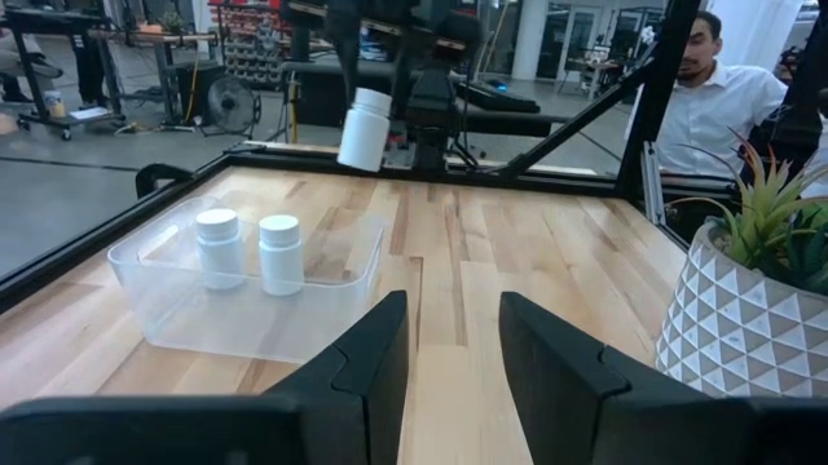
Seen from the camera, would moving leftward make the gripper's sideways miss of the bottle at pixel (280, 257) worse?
no
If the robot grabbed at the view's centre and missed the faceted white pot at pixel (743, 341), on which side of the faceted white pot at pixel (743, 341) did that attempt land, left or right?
left
